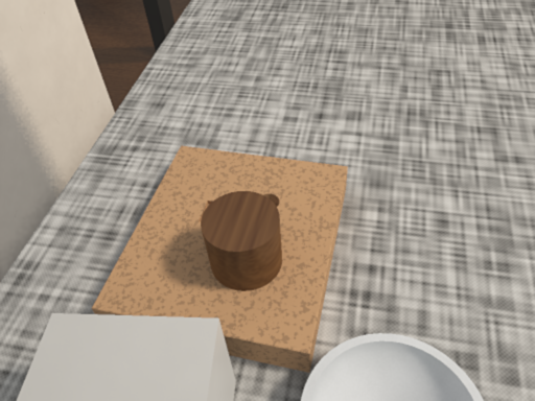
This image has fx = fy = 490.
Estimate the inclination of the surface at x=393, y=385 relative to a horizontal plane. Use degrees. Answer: 36
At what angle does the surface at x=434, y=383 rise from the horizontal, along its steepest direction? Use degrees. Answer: 47
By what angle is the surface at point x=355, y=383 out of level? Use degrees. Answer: 39
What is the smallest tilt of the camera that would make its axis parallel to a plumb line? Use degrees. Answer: 43
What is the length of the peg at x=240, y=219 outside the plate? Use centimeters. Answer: 4
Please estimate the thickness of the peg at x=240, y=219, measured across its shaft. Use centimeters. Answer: 4
